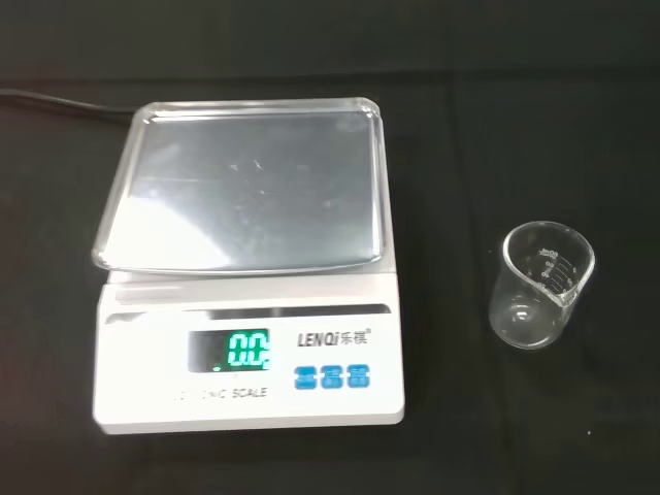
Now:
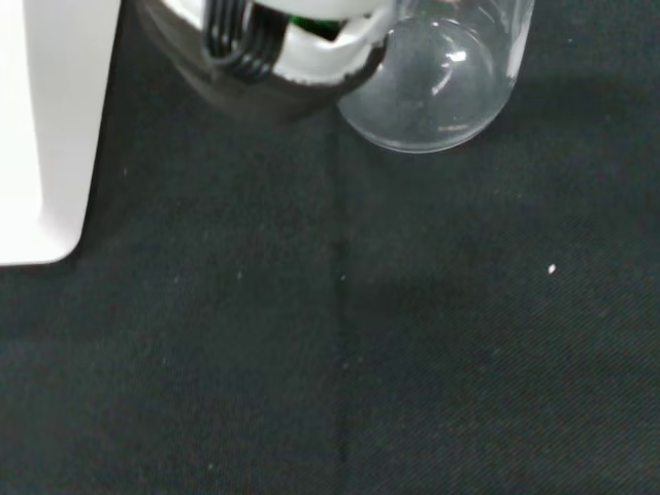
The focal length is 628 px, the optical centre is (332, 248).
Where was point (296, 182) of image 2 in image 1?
[480, 394]
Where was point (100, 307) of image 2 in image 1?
[411, 445]
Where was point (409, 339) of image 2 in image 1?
[536, 461]
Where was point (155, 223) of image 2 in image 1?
[425, 410]
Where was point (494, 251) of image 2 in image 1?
[564, 426]
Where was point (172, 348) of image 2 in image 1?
[444, 463]
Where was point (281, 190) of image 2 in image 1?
[474, 397]
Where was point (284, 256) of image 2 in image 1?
[481, 426]
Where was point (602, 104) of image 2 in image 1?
[599, 365]
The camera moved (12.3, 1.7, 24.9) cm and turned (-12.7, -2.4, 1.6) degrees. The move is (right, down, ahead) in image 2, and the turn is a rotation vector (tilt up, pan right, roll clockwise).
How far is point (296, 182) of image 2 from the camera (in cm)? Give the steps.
In image 1: (480, 394)
Lens distortion: small
Corrected for the turn = (480, 394) rotated by (12.7, 2.4, -1.6) degrees = (506, 249)
Shift in x = 506 - 296 = 210 px
Pixels from centre = 506 - 332 = 174 px
Depth = (focal length * move right - pixels from centre * move ahead) / shift = (628 * 12.3 - 174 * 24.9) / 210 = (7724.4 - 4332.6) / 210 = 3391.8 / 210 = 16.2 cm
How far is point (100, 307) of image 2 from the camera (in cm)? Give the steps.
In image 1: (411, 445)
Lens distortion: small
Corrected for the turn = (411, 445) rotated by (12.7, 2.4, -1.6) degrees = (437, 298)
Shift in x = 437 - 100 = 337 px
Pixels from centre = 437 - 332 = 105 px
Depth = (focal length * move right - pixels from centre * move ahead) / shift = (628 * 12.3 - 105 * 24.9) / 337 = (7724.4 - 2614.5) / 337 = 5109.9 / 337 = 15.2 cm
